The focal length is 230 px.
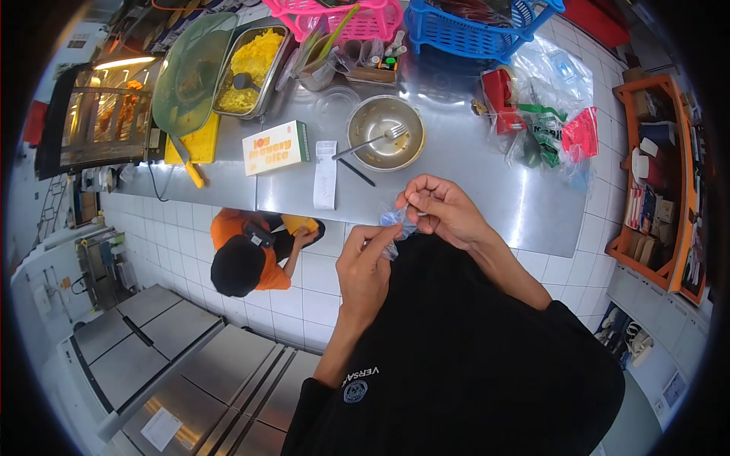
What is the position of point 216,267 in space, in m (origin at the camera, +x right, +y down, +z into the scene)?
(-0.493, 0.114, 0.662)

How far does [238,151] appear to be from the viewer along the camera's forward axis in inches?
24.51

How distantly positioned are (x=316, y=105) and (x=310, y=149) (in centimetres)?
12.6

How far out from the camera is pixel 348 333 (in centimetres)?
30.9

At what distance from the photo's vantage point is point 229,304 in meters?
1.909

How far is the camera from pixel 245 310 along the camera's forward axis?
1900mm

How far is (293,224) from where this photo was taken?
1.114m

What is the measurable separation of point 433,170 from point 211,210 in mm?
2042

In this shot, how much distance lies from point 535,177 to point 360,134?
1.588 ft

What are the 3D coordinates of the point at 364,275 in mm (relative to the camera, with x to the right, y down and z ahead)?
(0, 50, 272)

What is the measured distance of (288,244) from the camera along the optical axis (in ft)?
3.673

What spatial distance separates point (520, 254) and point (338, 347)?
142.7 centimetres

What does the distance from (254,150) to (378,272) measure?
0.487 metres

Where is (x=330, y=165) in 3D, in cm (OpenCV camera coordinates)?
(-8.7, -17.6, 57.6)

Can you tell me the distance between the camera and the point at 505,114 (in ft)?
1.337

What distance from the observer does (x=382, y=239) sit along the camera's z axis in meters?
0.290

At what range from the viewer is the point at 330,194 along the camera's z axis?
1.920 feet

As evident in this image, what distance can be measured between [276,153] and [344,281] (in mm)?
414
